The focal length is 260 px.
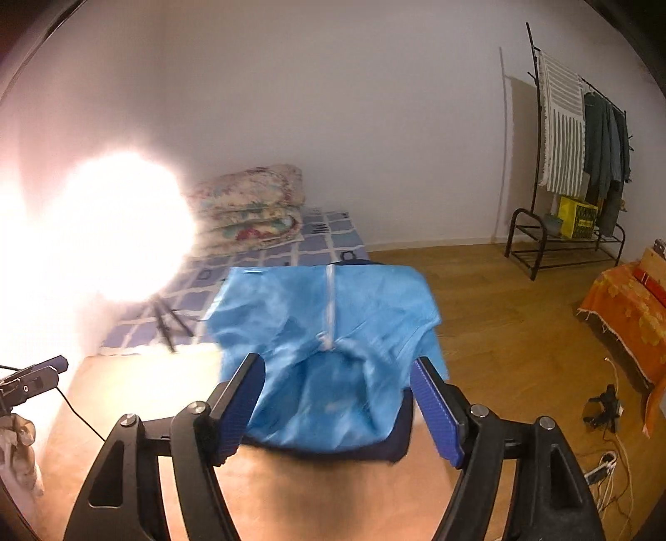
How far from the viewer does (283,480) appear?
0.938ft

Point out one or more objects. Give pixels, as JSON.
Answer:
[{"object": "light blue garment", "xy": [329, 333]}, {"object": "clothes rack", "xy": [582, 167]}]

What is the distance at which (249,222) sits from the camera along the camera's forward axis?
0.983 metres

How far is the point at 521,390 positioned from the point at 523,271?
95.1cm

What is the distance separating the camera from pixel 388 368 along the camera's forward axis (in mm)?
294

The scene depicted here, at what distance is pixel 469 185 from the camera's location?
60.92 inches

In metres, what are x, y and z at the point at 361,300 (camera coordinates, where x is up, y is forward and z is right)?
(-0.026, 0.374, 0.040)

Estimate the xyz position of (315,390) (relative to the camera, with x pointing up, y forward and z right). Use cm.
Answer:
(-13.2, 29.3, -2.3)

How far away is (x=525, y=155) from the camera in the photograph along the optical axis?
141.9cm

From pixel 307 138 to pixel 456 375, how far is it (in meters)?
1.354

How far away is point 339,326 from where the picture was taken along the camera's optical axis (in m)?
0.351

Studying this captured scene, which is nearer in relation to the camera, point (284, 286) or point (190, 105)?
point (284, 286)

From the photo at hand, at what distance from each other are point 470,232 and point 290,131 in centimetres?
146.4

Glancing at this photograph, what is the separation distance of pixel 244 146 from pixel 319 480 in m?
1.451

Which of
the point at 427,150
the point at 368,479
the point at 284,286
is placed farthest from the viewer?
the point at 427,150

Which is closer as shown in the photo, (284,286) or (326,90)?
(284,286)

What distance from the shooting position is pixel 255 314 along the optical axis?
37.6 cm

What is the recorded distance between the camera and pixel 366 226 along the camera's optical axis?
159.1 cm
